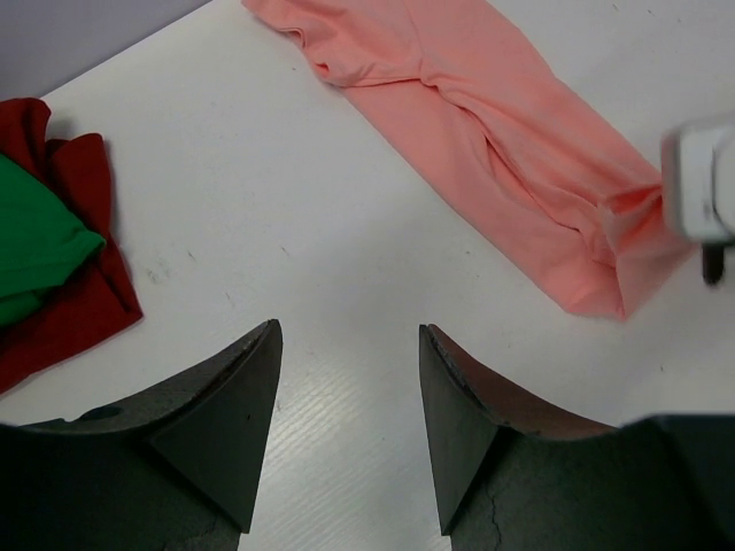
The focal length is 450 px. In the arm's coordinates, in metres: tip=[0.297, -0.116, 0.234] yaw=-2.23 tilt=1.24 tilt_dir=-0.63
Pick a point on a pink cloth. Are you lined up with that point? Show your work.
Pink cloth: at (442, 74)
Spot straight below the gripper: (378, 399)
Gap right in the picture ~ 0.063 m
Gap up in the picture ~ 0.309 m
Picture right, in the arm's axes = (cos(yaw), sin(yaw)) = (cos(-2.23), sin(-2.23)) = (-0.612, -0.790)
Picture up, in the arm's axes = (-sin(yaw), cos(yaw)) = (0.790, -0.612)
Move = gap right * picture right + gap up * picture up = 0.063 * (-0.612, -0.790) + 0.309 * (0.790, -0.612) = (0.206, -0.239) m
Goal = tip + move = (0.297, -0.116) + (0.206, -0.239) = (0.503, -0.355) m
Length of the move = sqrt(0.206**2 + (-0.239)**2) = 0.316 m
Lined up (within 0.02 m)? 0.316 >= 0.02, so no
